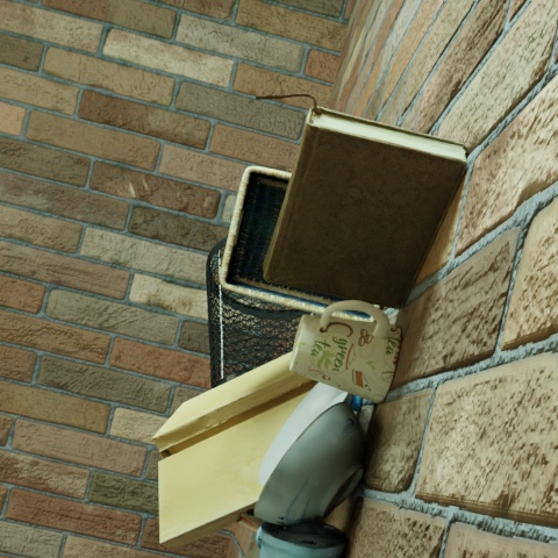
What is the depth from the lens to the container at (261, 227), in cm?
123.0
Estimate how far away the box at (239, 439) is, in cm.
132.8
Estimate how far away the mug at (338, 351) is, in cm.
105.6
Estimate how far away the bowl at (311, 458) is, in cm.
107.2
